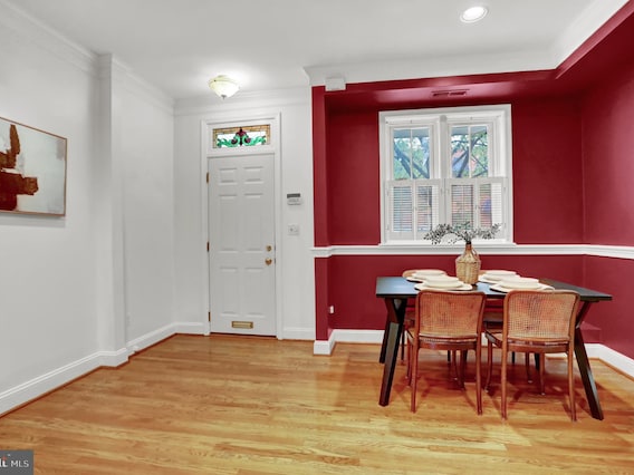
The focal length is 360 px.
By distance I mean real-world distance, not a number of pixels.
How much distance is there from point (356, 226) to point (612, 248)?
2.34 metres

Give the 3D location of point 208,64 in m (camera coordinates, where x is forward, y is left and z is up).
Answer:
(3.47, 1.06, 1.69)

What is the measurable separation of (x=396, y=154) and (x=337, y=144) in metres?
0.68

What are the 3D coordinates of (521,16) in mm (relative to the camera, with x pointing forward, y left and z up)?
(2765, -1580, 1709)

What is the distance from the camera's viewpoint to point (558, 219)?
370 centimetres

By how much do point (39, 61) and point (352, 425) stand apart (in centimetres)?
354

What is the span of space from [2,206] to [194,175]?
2.06 meters

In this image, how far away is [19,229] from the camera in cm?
258

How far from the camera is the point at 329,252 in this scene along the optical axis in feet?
12.4

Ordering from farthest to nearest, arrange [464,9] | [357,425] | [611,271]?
[611,271]
[464,9]
[357,425]

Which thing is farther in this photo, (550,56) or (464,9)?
(550,56)

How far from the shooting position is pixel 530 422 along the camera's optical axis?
89.3 inches

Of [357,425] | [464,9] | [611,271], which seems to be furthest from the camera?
[611,271]

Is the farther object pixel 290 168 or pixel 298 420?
pixel 290 168

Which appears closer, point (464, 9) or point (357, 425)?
point (357, 425)

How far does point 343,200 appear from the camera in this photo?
159 inches

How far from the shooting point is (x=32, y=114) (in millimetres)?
2700

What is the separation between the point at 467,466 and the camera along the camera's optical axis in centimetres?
184

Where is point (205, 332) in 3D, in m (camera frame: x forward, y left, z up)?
(4.28, 1.34, -1.15)

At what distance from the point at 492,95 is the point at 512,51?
439mm

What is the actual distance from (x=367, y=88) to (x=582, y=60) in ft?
5.80

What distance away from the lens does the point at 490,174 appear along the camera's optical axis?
152 inches

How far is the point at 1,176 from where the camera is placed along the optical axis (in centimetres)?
244
